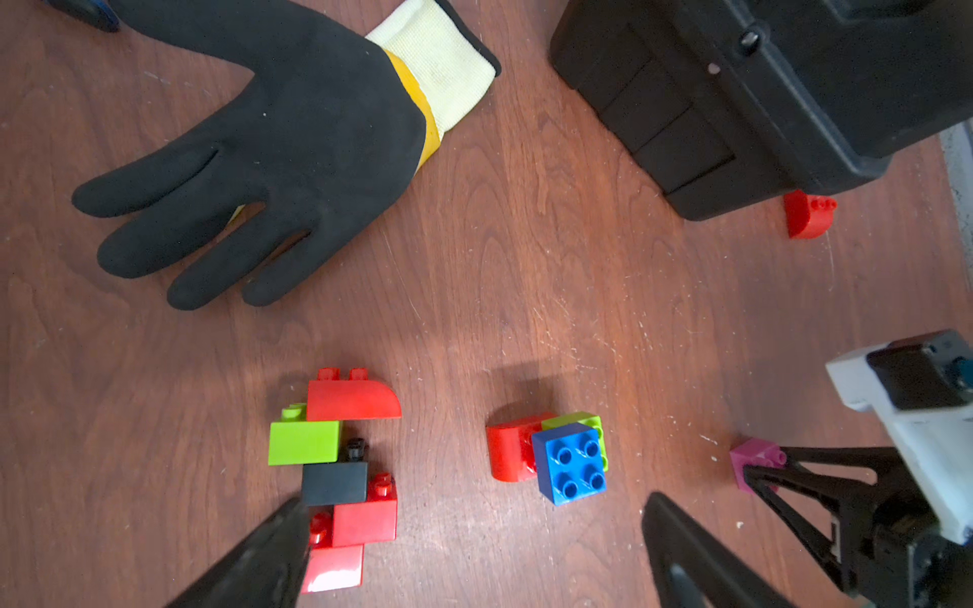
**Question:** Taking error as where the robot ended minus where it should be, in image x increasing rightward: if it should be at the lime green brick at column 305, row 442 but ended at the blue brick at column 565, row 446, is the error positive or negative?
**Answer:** Positive.

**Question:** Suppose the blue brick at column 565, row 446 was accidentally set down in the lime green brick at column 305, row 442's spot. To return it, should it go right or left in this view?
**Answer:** Right.

